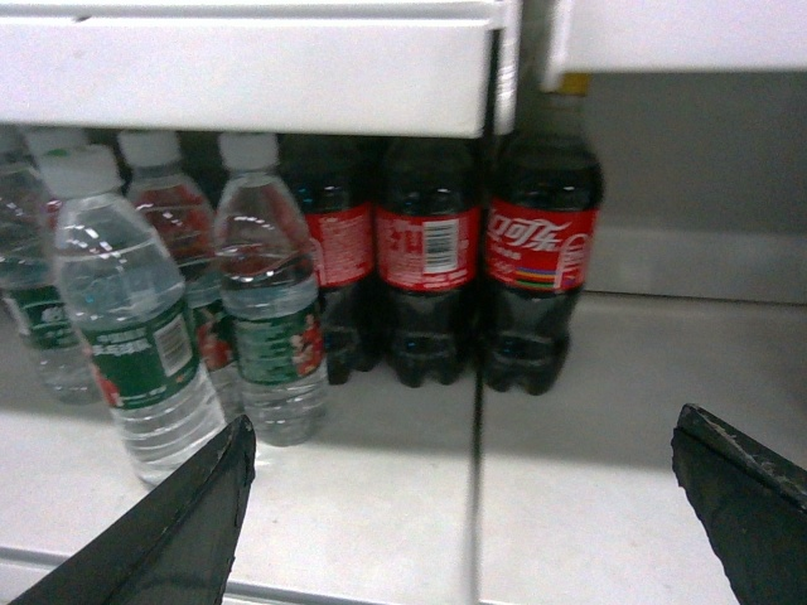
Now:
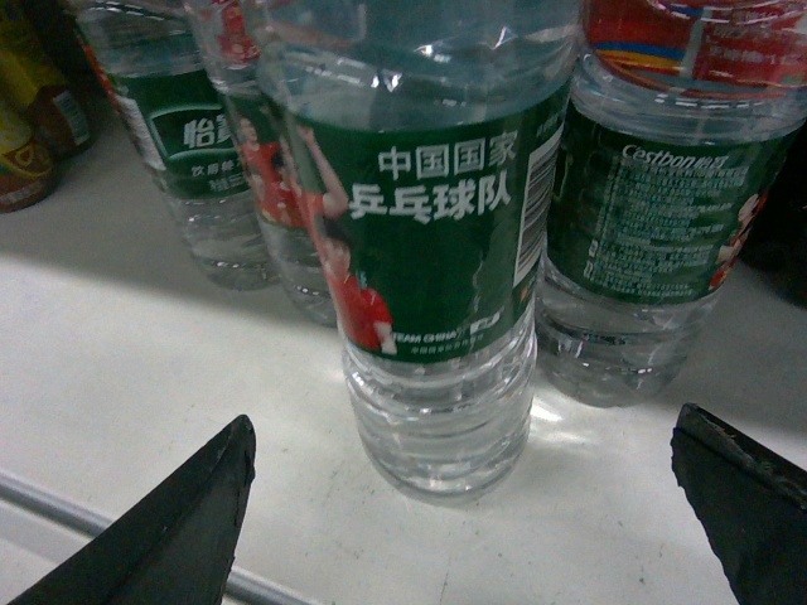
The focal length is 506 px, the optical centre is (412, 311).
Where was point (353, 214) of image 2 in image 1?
[96, 354]
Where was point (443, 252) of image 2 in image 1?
[129, 365]
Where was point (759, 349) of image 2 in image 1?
[377, 409]
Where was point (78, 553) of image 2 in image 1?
on the gripper
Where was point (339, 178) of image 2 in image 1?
[89, 343]
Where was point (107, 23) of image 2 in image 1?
[1, 265]
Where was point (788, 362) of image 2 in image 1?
[389, 414]
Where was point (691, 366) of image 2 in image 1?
[338, 421]
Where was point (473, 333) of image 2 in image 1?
[154, 395]
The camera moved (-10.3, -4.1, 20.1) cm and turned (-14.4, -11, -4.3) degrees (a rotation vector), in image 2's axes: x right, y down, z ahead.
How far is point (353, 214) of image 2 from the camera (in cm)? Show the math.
Match in image 1: (96, 354)
Lens distortion: small
Corrected for the turn = (96, 354) rotated by (14.4, 11, 4.3) degrees = (217, 209)
Disparity in x = 217 − 353 = -136 px
Pixels from centre = 217 − 412 = -195 px
Depth = (focal length × move right − pixels from centre × move ahead) / disparity = (506 × (-10.3) − (-195) × 20.1) / (-136) = (-5211.8 − (-3919.5)) / (-136) = -1292.3 / (-136) = 9.5 cm
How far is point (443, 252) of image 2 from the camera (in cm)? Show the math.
Match in image 1: (129, 365)
Lens distortion: small
Corrected for the turn = (129, 365) rotated by (14.4, 11, 4.3) degrees = (245, 221)
Disparity in x = 245 − 443 = -198 px
Pixels from centre = 245 − 412 = -167 px
Depth = (focal length × move right − pixels from centre × move ahead) / disparity = (506 × (-10.3) − (-167) × 20.1) / (-198) = (-5211.8 − (-3356.7)) / (-198) = -1855.1 / (-198) = 9.4 cm
